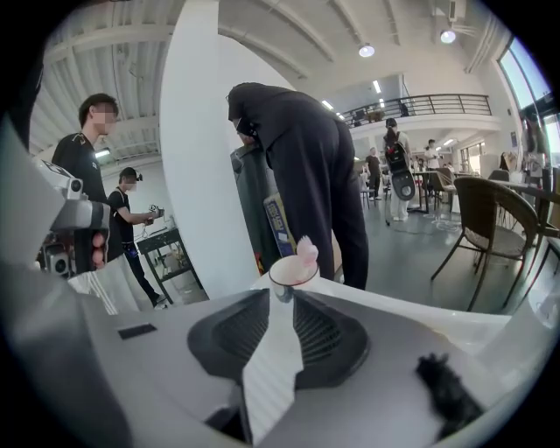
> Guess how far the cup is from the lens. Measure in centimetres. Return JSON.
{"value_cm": 18.9}
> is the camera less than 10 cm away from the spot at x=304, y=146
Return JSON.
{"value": false}
